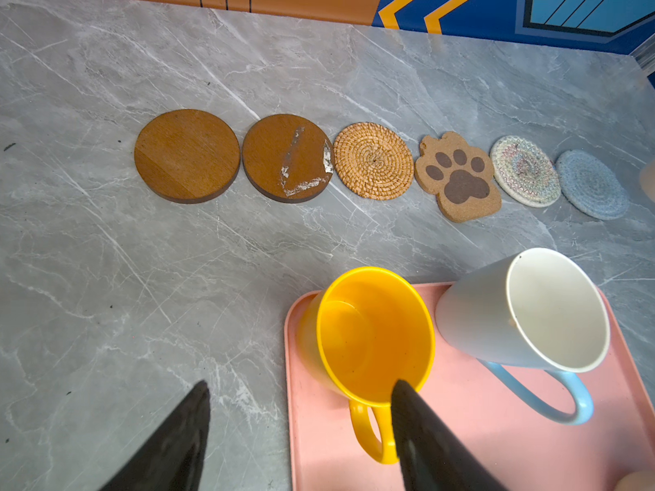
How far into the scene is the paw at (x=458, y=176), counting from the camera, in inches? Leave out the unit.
15
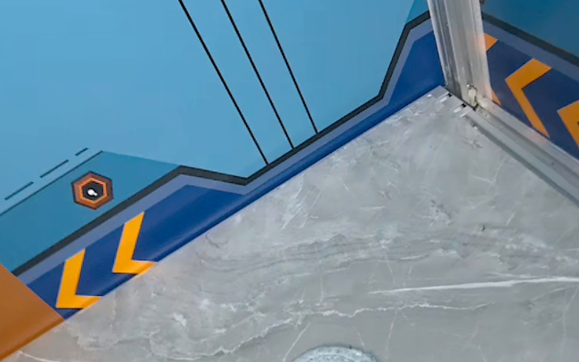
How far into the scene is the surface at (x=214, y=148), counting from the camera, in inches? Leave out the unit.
24
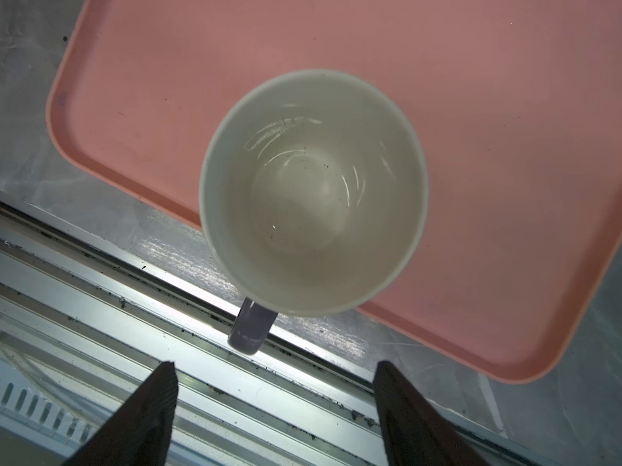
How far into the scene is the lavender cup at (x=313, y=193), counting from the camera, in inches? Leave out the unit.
7
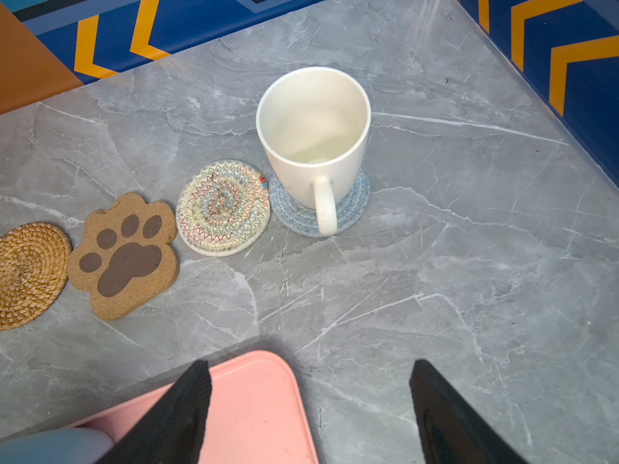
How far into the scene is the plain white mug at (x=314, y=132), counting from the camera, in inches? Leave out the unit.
9
